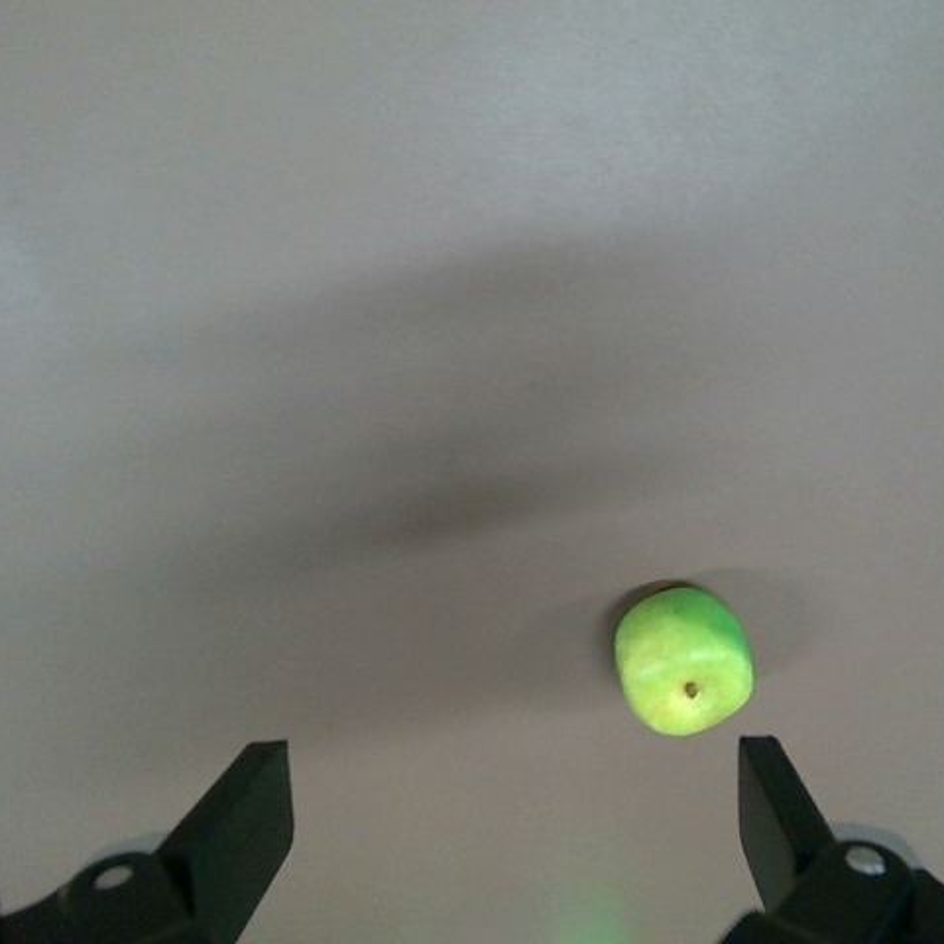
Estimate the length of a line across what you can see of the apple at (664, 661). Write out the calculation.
Real size ≈ 7.9 cm
Edges: (616, 677), (747, 634)
Size in the image = √((747 - 616)² + (677 - 634)²) = 138 px
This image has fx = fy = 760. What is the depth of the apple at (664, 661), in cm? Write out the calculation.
Depth = focal length · real size / size in the image = 760 · 7.9 / 138 = 43.5 cm
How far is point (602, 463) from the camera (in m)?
0.446
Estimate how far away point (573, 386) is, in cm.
43.0
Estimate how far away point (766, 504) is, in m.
0.454
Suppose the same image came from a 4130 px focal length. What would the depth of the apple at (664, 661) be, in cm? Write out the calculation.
Depth = focal length · real size / size in the image = 4130 · 7.9 / 138 = 236.4 cm
